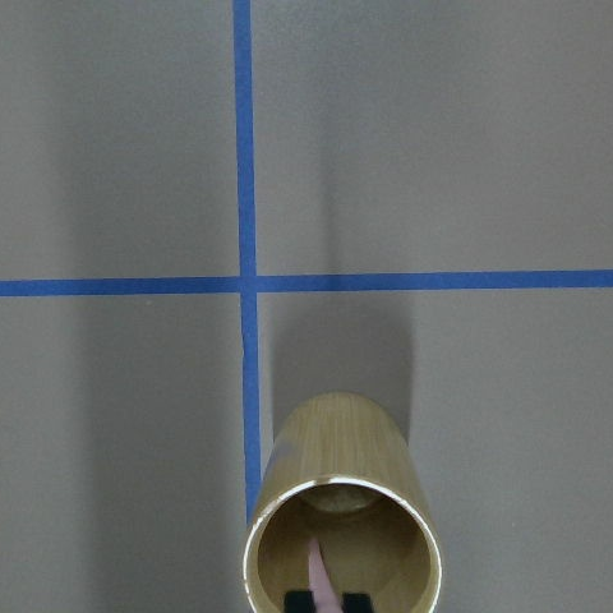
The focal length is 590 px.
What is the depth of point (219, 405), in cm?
36.6
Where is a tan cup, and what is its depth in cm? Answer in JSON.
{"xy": [332, 441], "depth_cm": 26.6}
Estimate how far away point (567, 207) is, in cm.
33.4
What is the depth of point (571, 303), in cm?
34.0
